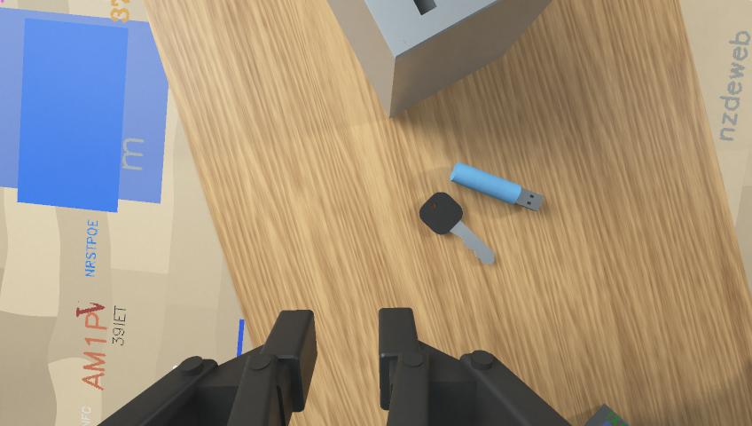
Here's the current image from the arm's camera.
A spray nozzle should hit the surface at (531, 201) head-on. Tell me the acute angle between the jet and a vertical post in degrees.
0 deg
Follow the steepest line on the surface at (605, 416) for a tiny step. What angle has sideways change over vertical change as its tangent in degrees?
0 deg
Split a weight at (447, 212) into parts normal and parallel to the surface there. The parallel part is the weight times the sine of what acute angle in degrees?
0 deg
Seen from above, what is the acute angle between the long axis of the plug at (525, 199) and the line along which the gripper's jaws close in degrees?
23 deg
